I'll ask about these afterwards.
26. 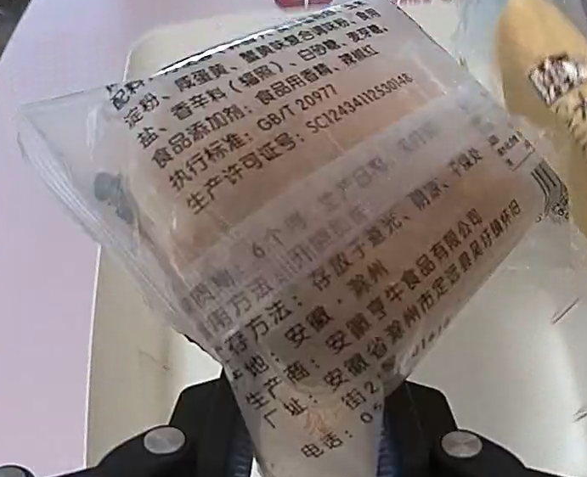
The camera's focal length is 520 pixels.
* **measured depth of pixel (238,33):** 30.6 centimeters
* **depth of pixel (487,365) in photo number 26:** 26.8 centimeters
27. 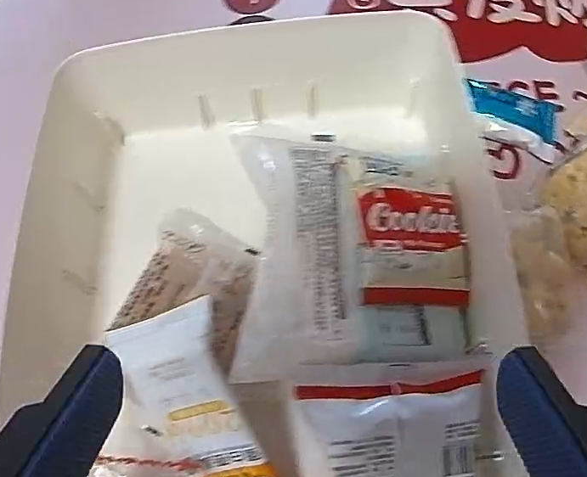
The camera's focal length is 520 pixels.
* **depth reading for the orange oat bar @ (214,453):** 23.0 centimeters
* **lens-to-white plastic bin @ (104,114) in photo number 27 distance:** 34.1 centimeters
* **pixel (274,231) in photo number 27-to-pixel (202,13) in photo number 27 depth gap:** 17.4 centimeters
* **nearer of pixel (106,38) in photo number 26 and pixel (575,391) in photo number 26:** pixel (575,391) in photo number 26
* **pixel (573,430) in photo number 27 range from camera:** 7.8 centimeters
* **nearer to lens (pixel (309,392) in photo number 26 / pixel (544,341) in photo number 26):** pixel (309,392) in photo number 26
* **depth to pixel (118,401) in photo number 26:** 21.3 centimeters
